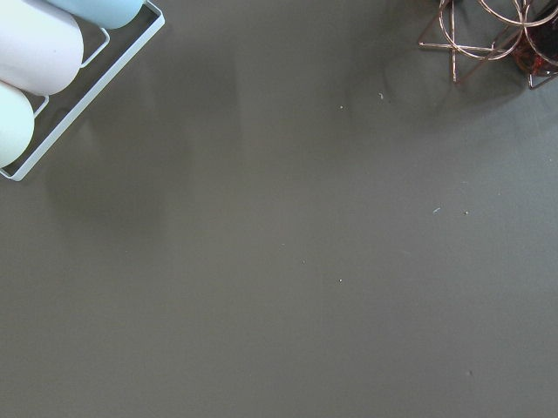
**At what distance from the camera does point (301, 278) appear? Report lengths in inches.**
about 16.2 inches

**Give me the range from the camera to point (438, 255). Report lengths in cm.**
about 42.4 centimeters

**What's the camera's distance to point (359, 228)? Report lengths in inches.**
about 16.6 inches

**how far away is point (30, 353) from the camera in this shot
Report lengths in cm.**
about 38.5 centimeters

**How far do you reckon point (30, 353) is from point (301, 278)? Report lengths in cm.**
about 26.9 centimeters

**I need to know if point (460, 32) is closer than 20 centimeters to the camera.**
no

